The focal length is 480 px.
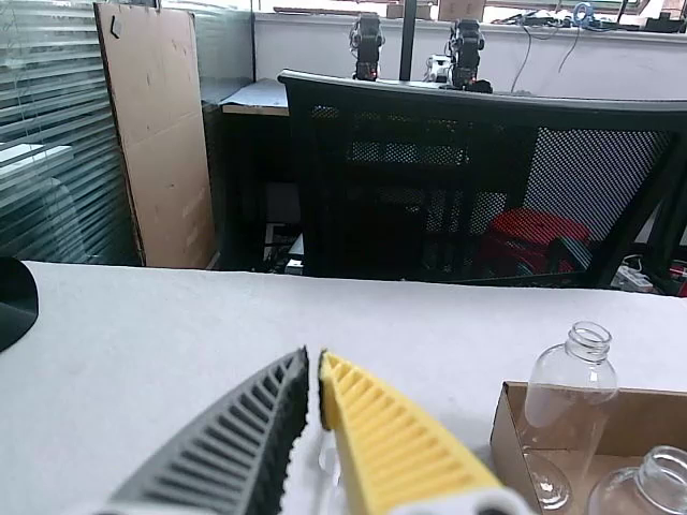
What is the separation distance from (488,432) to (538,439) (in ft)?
0.21

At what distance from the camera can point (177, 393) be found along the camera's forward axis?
15.68 inches

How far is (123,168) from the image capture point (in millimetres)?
979

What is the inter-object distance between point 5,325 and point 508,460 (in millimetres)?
447

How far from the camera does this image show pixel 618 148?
2.339 feet

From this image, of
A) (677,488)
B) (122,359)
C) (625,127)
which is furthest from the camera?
(625,127)

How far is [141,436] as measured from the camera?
35.8 cm

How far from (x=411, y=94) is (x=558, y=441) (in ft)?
1.66

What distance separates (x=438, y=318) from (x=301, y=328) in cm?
14.3

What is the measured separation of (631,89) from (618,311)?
67.65 inches

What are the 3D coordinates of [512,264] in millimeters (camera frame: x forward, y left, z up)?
(844, -290, -9)

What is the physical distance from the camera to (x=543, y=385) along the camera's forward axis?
0.29 metres

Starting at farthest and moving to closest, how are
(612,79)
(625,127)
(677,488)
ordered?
(612,79) → (625,127) → (677,488)

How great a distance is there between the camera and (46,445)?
347mm

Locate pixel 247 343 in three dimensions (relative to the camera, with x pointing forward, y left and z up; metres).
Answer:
(0.457, 0.093, -0.080)

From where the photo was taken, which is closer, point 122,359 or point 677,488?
point 677,488

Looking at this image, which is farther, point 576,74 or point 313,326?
point 576,74

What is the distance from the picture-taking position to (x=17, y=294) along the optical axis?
49.3 centimetres

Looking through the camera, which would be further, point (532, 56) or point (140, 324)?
point (532, 56)

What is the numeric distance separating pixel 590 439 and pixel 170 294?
0.42 metres

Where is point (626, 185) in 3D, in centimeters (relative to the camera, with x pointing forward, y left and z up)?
(74.3, -42.8, 11.3)

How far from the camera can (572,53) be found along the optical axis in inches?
72.16

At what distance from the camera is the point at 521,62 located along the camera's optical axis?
1872mm
